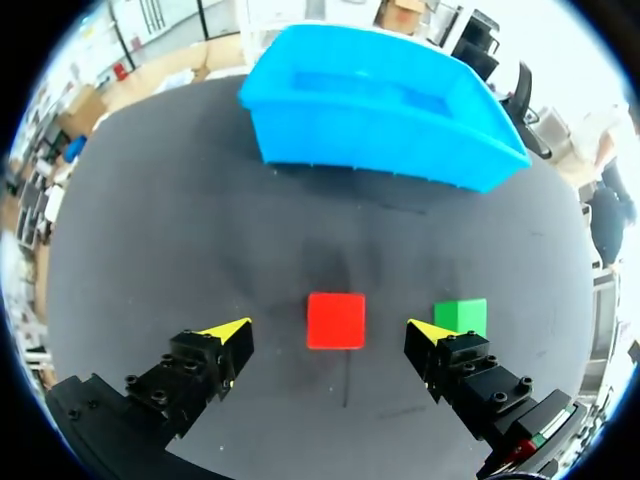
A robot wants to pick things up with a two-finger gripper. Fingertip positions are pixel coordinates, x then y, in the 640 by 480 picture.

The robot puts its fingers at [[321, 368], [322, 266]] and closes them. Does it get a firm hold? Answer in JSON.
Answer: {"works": true}

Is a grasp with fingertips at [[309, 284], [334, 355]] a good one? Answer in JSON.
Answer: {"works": true}

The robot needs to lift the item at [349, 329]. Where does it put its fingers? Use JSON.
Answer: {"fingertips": [[288, 318], [372, 317]]}

